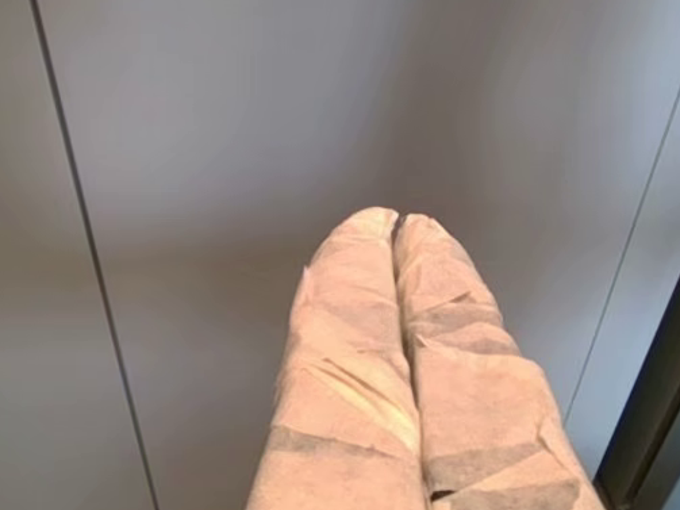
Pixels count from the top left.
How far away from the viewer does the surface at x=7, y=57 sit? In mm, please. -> 544 millimetres.
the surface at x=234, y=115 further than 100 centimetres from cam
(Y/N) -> N.
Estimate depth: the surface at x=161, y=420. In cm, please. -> 83.1 centimetres.
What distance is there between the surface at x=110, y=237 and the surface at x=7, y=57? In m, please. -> 0.162 metres.
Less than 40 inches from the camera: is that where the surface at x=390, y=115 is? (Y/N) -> Y.
